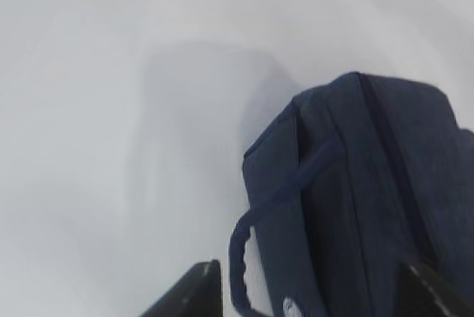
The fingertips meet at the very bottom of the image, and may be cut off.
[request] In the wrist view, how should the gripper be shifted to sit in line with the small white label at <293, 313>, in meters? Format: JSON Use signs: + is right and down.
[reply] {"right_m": -0.010, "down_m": 0.149}
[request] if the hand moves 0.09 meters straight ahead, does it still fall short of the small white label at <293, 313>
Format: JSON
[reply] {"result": true}
